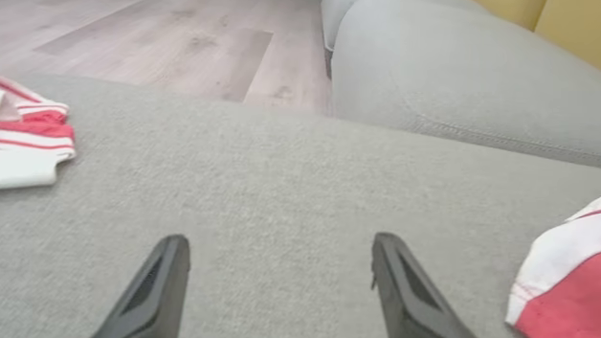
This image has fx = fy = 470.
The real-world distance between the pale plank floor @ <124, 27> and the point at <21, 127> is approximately 73.8 inches.
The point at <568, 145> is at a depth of 24.5 inches.
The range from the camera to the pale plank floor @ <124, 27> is 77.6 inches.
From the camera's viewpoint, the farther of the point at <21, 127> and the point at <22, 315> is the point at <21, 127>.
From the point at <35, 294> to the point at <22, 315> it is 0.4 inches.
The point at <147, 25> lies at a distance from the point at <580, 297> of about 84.1 inches.
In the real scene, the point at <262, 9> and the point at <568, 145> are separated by 98.2 inches, point to point.
